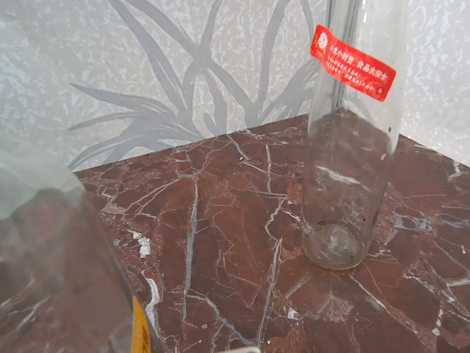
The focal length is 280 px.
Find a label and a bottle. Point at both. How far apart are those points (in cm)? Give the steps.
Label: pixel (352, 66), depth ≈ 19.1 cm
Bottle: pixel (355, 114), depth ≈ 20.4 cm
Offset across the image ≈ 2.6 cm
Depth offset = 20.4 - 19.1 = 1.3 cm
Distance = √(offset across the image² + depth offset²) = √(2.6² + 1.3²) = 2.9 cm
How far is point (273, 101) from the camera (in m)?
0.640
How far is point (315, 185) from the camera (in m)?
0.256
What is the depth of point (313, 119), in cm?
23.4
